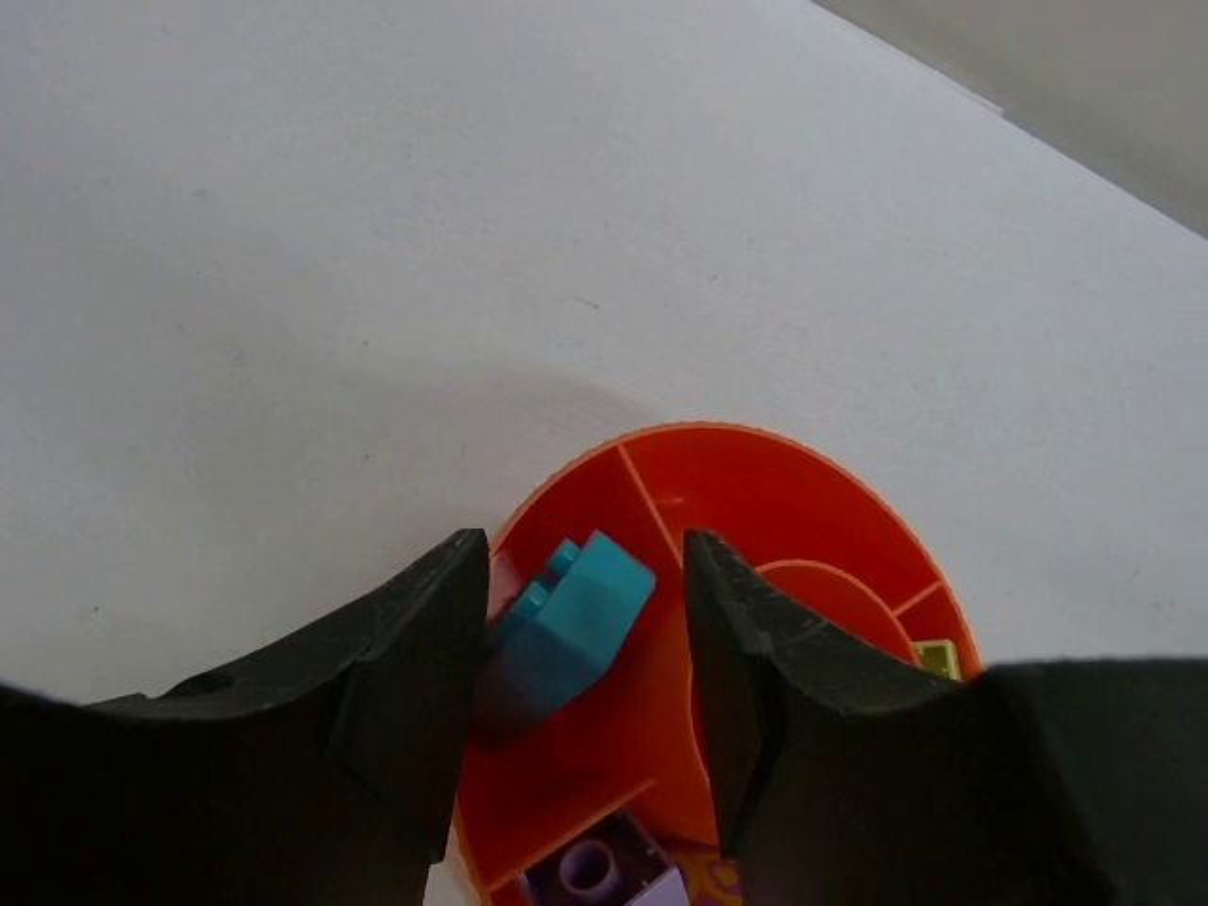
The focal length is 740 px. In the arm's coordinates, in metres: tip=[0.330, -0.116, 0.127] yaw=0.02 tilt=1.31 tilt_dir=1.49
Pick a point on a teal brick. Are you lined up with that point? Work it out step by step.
Teal brick: at (578, 614)
Where the gripper would land if lowered vertically: (562, 559)
Offset right in the image ≈ 0.004 m
Offset up in the image ≈ -0.011 m
Image right, in the arm's axes = (cos(yaw), sin(yaw)) = (cos(0.02), sin(0.02)) = (1.000, 0.020)
Image up, in the arm's axes = (-sin(yaw), cos(yaw)) = (-0.020, 1.000)
Move = offset right * image right + offset up * image up = 0.004 * (1.000, 0.020) + (-0.011) * (-0.020, 1.000) = (0.004, -0.011) m
New position = tip + move = (0.330, -0.116) + (0.004, -0.011) = (0.334, -0.127) m
Length of the move = sqrt(0.004^2 + (-0.011)^2) = 0.012 m
Lined up (within 0.02 m)? 0.012 < 0.02, so yes
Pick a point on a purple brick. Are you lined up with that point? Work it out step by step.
Purple brick: at (595, 872)
Where the gripper would land if lowered vertically: (562, 559)
Offset right in the image ≈ 0.017 m
Offset up in the image ≈ -0.063 m
Image right, in the arm's axes = (cos(yaw), sin(yaw)) = (cos(0.02), sin(0.02)) = (1.000, 0.020)
Image up, in the arm's axes = (-sin(yaw), cos(yaw)) = (-0.020, 1.000)
Move = offset right * image right + offset up * image up = 0.017 * (1.000, 0.020) + (-0.063) * (-0.020, 1.000) = (0.018, -0.063) m
New position = tip + move = (0.330, -0.116) + (0.018, -0.063) = (0.348, -0.179) m
Length of the move = sqrt(0.018^2 + (-0.063)^2) = 0.066 m
Lined up (within 0.02 m)? 0.066 >= 0.02, so no
